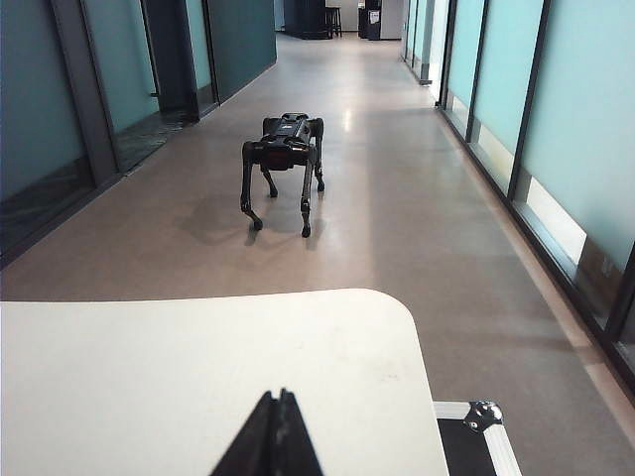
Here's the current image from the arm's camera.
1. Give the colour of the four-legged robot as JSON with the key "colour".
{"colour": "black"}
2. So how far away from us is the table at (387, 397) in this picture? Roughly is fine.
0.3 meters or so.
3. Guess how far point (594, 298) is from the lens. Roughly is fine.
Depth: 1.7 meters.
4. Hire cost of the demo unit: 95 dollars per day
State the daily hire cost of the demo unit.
95 dollars
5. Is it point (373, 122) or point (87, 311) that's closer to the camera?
Point (87, 311) is closest.
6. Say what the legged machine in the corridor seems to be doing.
Standing or walking along the hallway
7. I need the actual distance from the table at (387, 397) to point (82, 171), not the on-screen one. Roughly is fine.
Just about 2.8 meters.
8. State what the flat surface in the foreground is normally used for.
Putting things on
